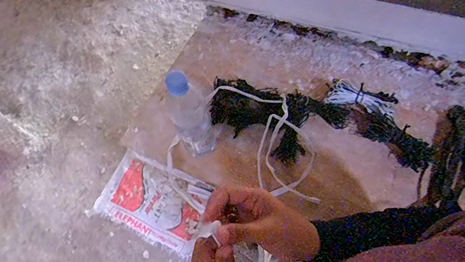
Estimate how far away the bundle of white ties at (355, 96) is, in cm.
63.4
